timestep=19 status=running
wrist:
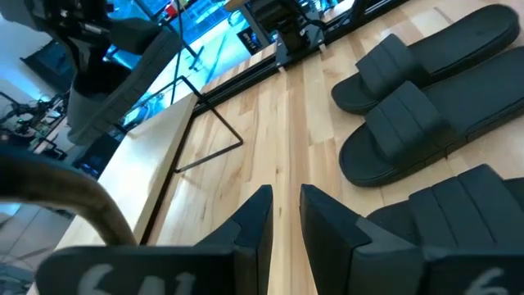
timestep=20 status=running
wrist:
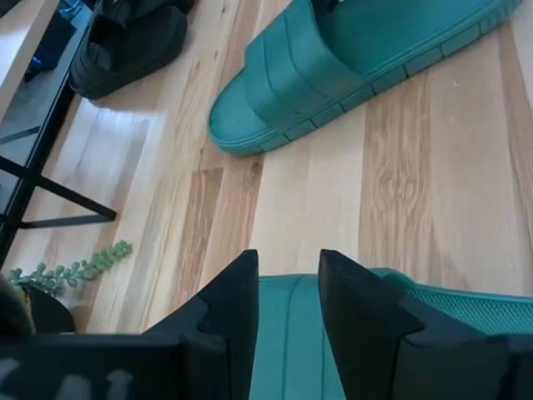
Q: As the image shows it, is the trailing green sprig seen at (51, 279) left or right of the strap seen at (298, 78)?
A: left
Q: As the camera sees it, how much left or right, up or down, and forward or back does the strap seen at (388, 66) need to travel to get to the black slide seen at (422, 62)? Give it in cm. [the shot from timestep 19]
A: 5.1 to the right, 0.8 up, 0.6 forward
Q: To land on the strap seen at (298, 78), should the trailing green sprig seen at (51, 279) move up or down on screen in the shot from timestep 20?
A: up
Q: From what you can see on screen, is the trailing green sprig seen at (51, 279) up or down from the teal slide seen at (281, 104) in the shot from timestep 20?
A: down
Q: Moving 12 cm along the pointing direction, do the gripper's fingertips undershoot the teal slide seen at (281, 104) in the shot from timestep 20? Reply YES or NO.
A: YES.
